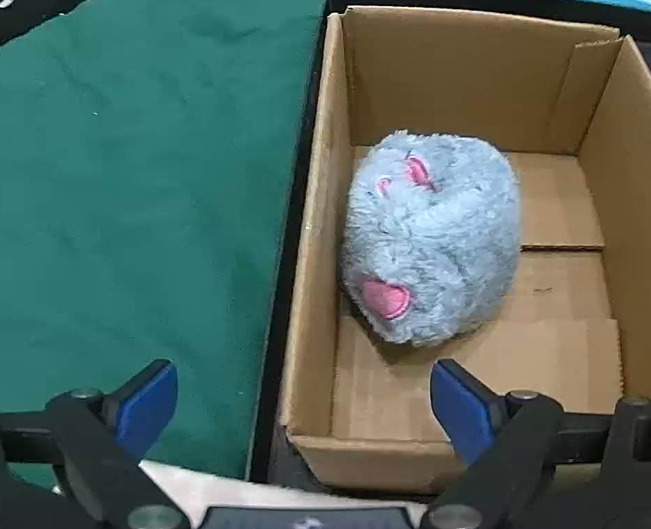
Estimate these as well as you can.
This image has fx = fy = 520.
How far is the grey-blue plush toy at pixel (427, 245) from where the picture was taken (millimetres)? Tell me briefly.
From the lens, the grey-blue plush toy at pixel (427, 245) is about 187 millimetres away.
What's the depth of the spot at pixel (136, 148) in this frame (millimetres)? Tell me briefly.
The spot at pixel (136, 148) lies at roughly 327 millimetres from the camera.
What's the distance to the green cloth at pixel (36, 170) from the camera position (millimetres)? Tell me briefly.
In camera coordinates, the green cloth at pixel (36, 170) has a depth of 326 millimetres.
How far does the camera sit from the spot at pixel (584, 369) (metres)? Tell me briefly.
The estimated depth of the spot at pixel (584, 369) from the camera is 0.219 metres.
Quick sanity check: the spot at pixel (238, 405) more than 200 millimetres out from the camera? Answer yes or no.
Yes
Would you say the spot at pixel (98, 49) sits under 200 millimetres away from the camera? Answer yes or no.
No
